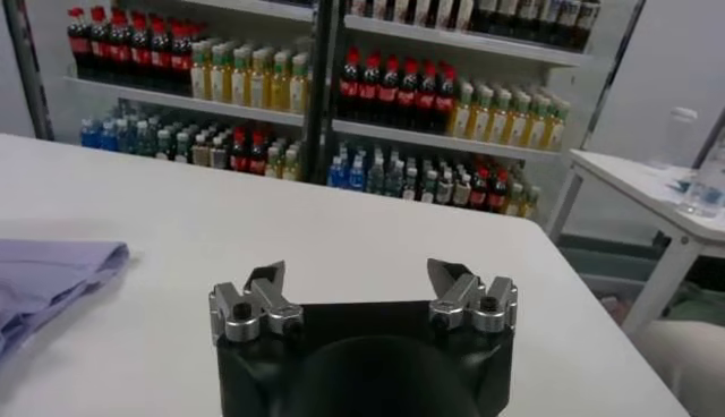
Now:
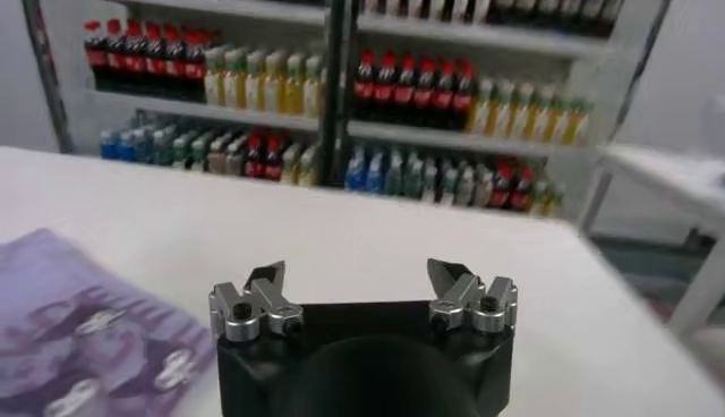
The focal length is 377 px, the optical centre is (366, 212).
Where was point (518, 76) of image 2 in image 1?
[497, 81]
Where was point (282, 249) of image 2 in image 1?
[267, 238]
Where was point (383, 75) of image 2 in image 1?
[368, 74]
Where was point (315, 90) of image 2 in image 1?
[301, 86]
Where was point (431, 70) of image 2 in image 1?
[414, 72]
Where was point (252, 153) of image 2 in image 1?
[236, 147]
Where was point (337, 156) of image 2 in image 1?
[321, 153]
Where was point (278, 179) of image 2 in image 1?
[262, 173]
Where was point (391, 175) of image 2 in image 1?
[374, 172]
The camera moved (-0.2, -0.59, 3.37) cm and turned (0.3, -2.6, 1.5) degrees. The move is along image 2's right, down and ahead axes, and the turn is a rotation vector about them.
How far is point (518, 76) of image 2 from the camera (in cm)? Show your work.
Match in image 1: (497, 81)
Lens distortion: small
Without the rotation = (497, 81) rotated by (-0.3, 2.6, -1.5) degrees = (513, 77)
Parallax in x = 513 − 518 = -5 px, too small to triangulate
Depth by eye ≈ 158.6 cm
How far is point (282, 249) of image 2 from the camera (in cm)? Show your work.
Match in image 1: (267, 238)
Lens distortion: small
Without the rotation = (267, 238) rotated by (-0.3, 2.6, -1.5) degrees = (286, 242)
Parallax in y = 242 − 249 = -7 px, too small to triangulate
Depth by eye ≈ 46.3 cm
